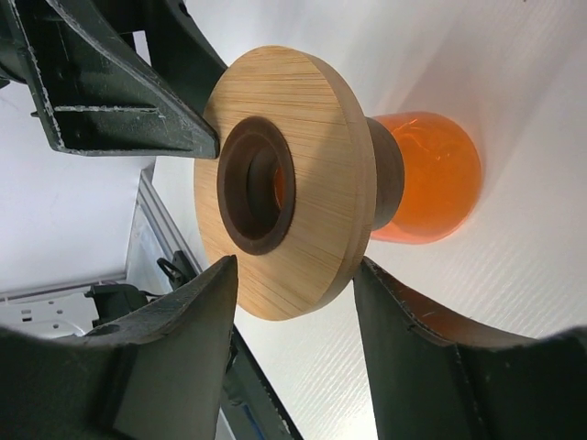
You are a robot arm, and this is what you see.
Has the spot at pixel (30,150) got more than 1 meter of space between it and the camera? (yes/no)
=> no
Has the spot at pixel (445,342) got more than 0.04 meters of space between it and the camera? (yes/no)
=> yes
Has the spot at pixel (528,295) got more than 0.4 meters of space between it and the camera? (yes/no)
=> no
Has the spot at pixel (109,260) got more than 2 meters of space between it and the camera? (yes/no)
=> no
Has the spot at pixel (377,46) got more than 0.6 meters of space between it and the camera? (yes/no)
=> no
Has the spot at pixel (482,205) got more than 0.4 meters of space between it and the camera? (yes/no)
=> no
